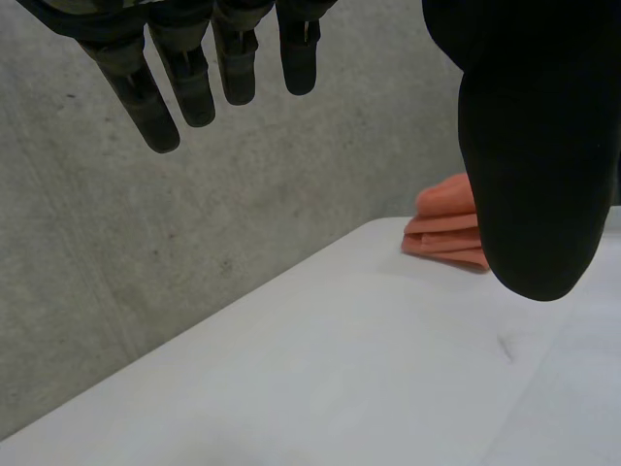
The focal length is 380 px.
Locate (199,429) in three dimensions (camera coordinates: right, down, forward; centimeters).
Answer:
(-12.2, 21.0, 41.1)

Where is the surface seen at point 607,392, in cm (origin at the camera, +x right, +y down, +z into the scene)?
(23.6, 12.5, 30.1)

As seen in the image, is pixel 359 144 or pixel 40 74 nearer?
pixel 40 74

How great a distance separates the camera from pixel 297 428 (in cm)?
36.7

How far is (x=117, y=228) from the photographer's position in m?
0.62

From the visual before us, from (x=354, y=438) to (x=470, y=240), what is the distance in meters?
0.38

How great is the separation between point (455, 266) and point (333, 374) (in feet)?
0.91

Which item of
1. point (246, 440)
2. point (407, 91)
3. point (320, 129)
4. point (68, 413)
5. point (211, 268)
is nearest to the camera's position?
point (246, 440)

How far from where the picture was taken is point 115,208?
617 mm

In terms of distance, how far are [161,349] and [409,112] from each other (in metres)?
0.92

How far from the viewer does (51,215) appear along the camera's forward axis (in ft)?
1.84

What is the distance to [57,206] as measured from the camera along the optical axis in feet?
1.85

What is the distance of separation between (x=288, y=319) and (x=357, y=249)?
274 mm

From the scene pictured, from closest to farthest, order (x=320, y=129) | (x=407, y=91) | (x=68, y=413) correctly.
(x=68, y=413) → (x=320, y=129) → (x=407, y=91)

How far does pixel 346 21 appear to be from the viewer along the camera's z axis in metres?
0.95

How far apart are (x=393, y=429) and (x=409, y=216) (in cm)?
85.9

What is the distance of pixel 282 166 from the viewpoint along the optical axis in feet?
2.72

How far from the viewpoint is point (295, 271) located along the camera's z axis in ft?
2.67

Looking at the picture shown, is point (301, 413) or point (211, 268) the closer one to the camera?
point (301, 413)

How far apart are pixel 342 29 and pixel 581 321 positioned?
842 millimetres

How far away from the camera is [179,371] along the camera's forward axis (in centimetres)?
55.0

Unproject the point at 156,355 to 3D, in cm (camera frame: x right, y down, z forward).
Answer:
(-25.6, 19.8, 62.8)

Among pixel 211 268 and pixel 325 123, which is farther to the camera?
pixel 325 123
